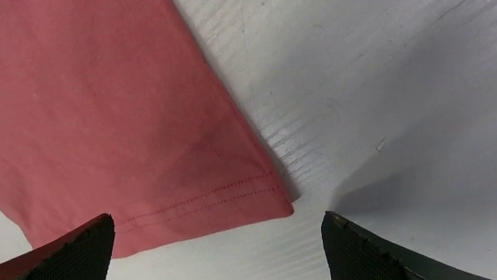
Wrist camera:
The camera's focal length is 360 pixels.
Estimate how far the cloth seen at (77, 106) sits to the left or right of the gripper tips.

left 6.8 centimeters

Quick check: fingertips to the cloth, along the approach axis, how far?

5.2 centimeters

